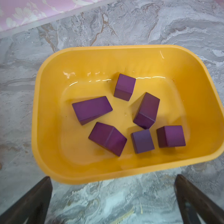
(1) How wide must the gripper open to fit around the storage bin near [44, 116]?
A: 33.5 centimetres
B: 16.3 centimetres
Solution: B
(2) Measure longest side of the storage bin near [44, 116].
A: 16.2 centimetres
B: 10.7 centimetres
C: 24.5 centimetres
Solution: C
